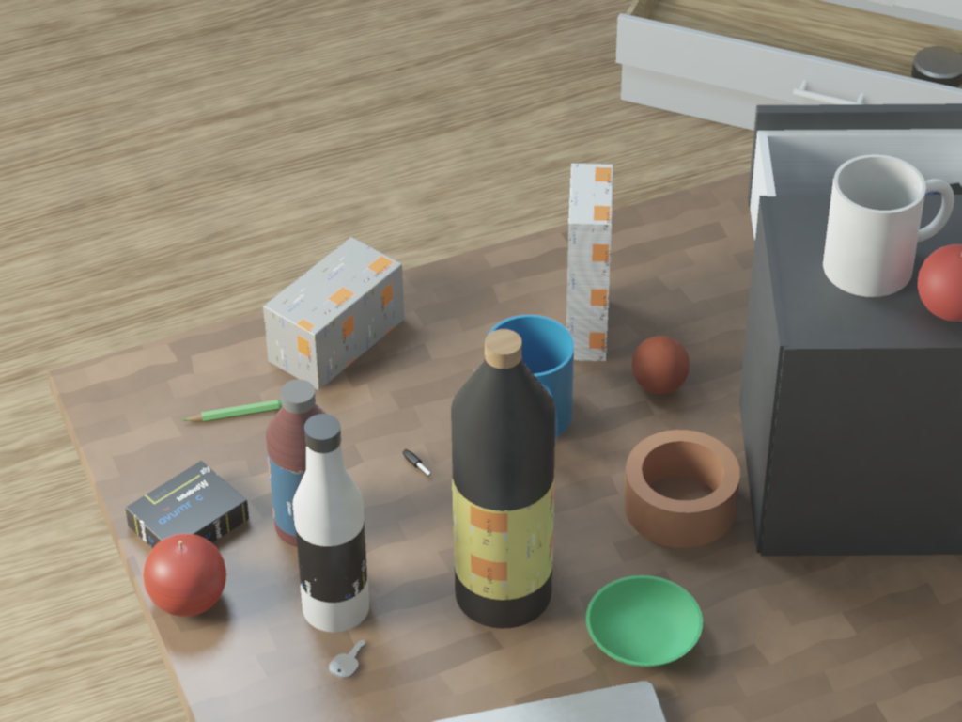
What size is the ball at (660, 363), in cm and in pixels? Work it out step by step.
Physical size ≈ 5.6 cm
Opposite edges: (660, 336), (660, 393)
Apparent size = 393 - 336 = 57 px
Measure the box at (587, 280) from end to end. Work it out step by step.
Physical size ≈ 20.0 cm
Opposite edges: (585, 360), (591, 164)
Apparent size = √((591 - 585)² + (360 - 164)²) = 196 px
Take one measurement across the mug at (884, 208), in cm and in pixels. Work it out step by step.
Physical size ≈ 12.1 cm
Opposite edges: (843, 289), (908, 163)
Apparent size = √((908 - 843)² + (289 - 163)²) = 142 px
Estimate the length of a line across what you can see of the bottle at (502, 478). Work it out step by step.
Physical size ≈ 8.6 cm
Opposite edges: (452, 478), (553, 478)
Apparent size = 553 - 452 = 101 px
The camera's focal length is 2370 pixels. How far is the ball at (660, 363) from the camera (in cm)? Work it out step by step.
Distance from the camera = focal length × physical size / apparent size = 2370 × 5.6 / 57 = 232.8 cm
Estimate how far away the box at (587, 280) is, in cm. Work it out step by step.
Distance from the camera = focal length × physical size / apparent size = 2370 × 20.0 / 196 = 241.8 cm
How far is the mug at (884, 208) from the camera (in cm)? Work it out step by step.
Distance from the camera = focal length × physical size / apparent size = 2370 × 12.1 / 142 = 202.0 cm
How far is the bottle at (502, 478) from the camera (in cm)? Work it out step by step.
Distance from the camera = focal length × physical size / apparent size = 2370 × 8.6 / 101 = 201.8 cm
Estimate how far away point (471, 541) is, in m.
2.051
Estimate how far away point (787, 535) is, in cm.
215.8
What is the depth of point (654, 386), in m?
2.301
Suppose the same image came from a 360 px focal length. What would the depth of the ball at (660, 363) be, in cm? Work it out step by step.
Distance from the camera = focal length × physical size / apparent size = 360 × 5.6 / 57 = 35.4 cm
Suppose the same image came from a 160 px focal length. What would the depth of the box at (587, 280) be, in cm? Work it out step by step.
Distance from the camera = focal length × physical size / apparent size = 160 × 20.0 / 196 = 16.3 cm
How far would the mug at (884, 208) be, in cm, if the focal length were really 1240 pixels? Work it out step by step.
Distance from the camera = focal length × physical size / apparent size = 1240 × 12.1 / 142 = 105.7 cm
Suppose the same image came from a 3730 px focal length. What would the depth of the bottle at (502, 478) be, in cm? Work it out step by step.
Distance from the camera = focal length × physical size / apparent size = 3730 × 8.6 / 101 = 317.6 cm
